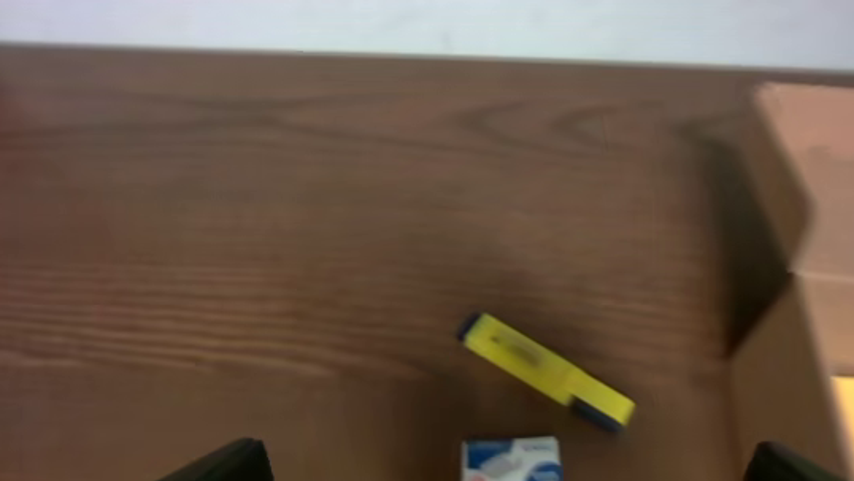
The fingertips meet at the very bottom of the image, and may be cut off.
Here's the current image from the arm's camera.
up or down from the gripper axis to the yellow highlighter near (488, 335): Down
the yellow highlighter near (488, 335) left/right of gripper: Left
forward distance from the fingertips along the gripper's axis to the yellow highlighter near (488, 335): 20.9cm
